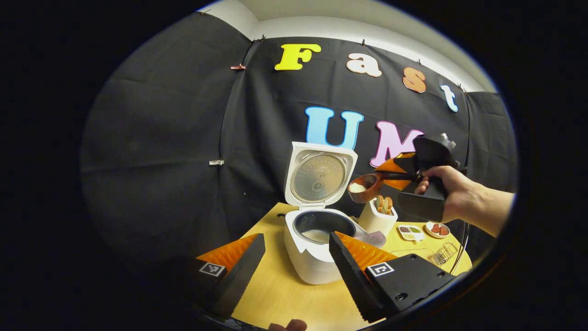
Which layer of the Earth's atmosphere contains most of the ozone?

The stratosphere

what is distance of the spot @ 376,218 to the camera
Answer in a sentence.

Along the camera's viewing axis, the spot @ 376,218 is 48.2 cm out.

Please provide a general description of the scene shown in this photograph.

A white appliance with its lid raised stands on a light wooden table in front of a black fabric backdrop decorated with colorful letters. On the right, a person's hand holds a black and orange gripper near a small brown bowl. Another pair of black and orange jaws appears in the foreground, and several small items rest on the table to the right.

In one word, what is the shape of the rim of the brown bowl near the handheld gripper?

Round

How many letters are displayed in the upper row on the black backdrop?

Four letters

